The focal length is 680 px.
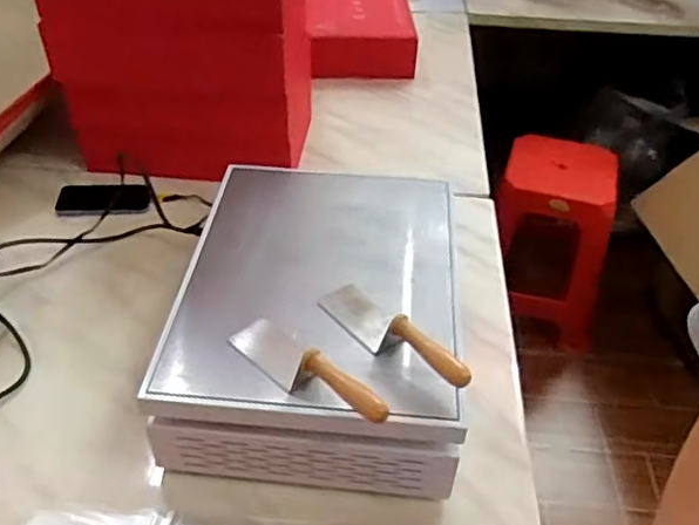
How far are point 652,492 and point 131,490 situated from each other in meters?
1.289

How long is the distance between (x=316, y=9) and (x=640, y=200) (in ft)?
3.056

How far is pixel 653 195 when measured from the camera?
170.4cm

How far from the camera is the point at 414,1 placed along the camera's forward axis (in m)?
1.784

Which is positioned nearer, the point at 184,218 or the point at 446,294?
the point at 446,294

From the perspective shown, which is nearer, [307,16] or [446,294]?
[446,294]

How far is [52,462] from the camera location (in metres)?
0.744

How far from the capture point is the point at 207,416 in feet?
2.150

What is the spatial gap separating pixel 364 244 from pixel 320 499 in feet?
1.003

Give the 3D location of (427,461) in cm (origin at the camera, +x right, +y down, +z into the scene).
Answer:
(7.6, 19.5, 67.3)

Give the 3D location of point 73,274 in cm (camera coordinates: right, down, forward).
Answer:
(-39.0, 1.7, 96.1)

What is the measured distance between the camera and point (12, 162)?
1158mm

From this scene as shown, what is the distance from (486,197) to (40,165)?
75.9cm

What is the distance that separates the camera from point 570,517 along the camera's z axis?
4.833 feet

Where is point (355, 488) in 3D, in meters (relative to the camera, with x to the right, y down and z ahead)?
(0.007, 0.237, 0.717)

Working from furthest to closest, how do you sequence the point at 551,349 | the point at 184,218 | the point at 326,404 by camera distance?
1. the point at 551,349
2. the point at 184,218
3. the point at 326,404

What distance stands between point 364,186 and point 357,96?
520 millimetres

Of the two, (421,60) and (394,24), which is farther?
(421,60)

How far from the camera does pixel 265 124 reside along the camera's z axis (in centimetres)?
106.0

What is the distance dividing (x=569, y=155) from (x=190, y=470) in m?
1.364

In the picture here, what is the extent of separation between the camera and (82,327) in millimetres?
897

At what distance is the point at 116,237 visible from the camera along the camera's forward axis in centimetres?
101.6

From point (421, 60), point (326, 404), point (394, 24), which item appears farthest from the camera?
point (421, 60)
